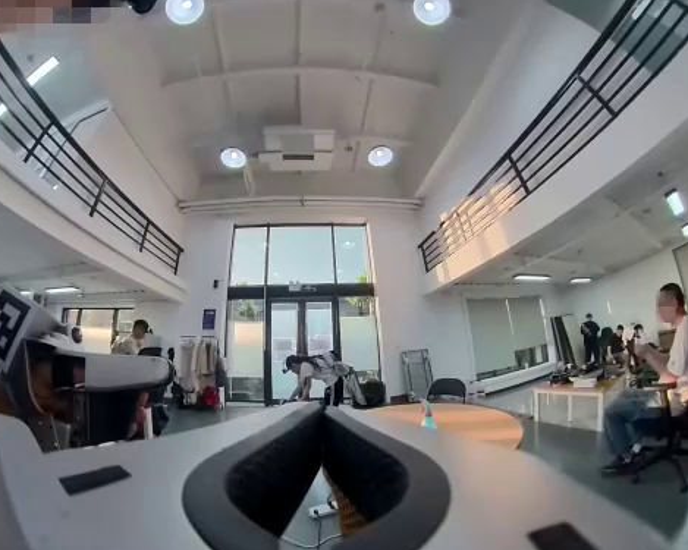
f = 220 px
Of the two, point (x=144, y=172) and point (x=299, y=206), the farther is point (x=299, y=206).
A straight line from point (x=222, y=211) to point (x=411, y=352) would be 5.39 m long.
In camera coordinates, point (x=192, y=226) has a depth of 4.72 m.
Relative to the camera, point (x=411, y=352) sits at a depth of 4.45 m.
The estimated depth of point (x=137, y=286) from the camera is 3.26 m.
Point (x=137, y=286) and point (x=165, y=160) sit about 2.69 m from each other.
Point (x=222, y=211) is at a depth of 4.81 m.
